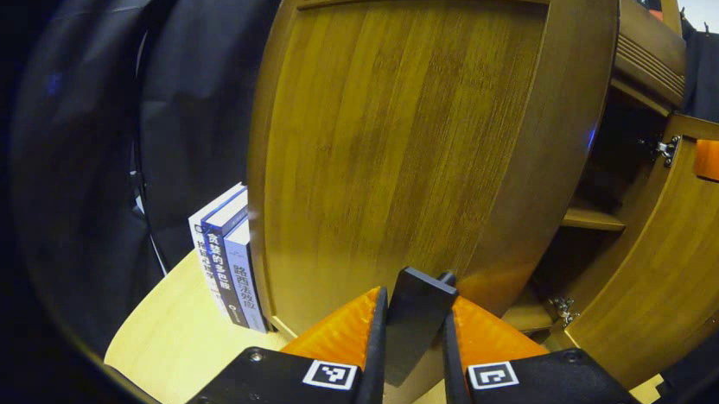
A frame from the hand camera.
Question: Need the closer of the spot at pixel [628, 64] and the spot at pixel [390, 76] to the camera.
Answer: the spot at pixel [390, 76]

Question: Relative to the camera, is the spot at pixel [357, 331] nearer than the spot at pixel [625, 198]? Yes or no?
Answer: yes

Question: For the spot at pixel [476, 78] and the spot at pixel [534, 350], which is farther from the camera?
Answer: the spot at pixel [476, 78]

Question: Judging from the image, how far is the spot at pixel [628, 64] from the spot at pixel [450, 142] (cm)?
Answer: 27.8cm

